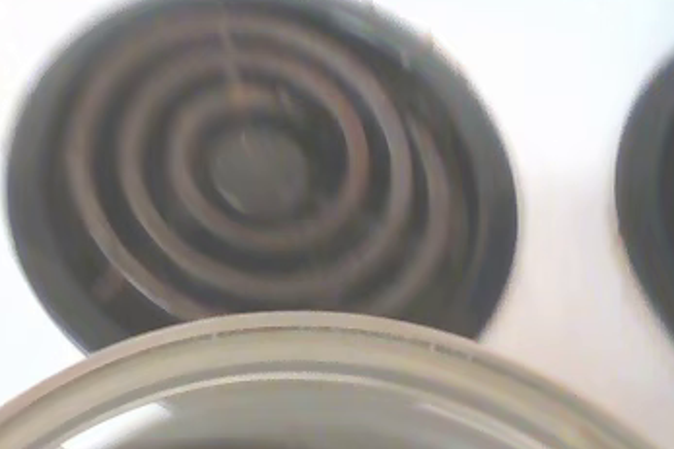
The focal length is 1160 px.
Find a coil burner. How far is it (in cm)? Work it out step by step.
Location: (261, 158)
Edges: (9, 171), (504, 153)
Span in the image = √((504 - 9)² + (171 - 153)²) = 495 px
Actual span ≈ 18.0 cm
Depth = focal length · actual span / span in the image = 1160 · 18.0 / 495 = 42.2 cm
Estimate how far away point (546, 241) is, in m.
0.424
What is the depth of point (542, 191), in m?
0.431
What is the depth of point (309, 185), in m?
0.416
